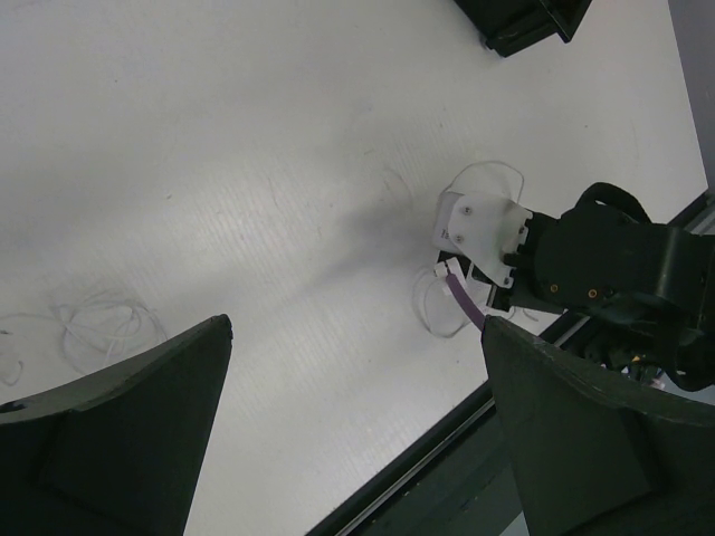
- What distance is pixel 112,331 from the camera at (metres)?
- 0.303 metres.
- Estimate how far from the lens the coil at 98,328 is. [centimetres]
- 29.9 centimetres.
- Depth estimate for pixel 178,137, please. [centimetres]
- 31.4 centimetres.
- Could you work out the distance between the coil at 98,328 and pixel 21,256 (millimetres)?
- 65 millimetres.
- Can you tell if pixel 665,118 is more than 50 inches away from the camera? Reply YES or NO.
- NO.
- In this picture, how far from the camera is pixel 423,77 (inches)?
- 16.0 inches.
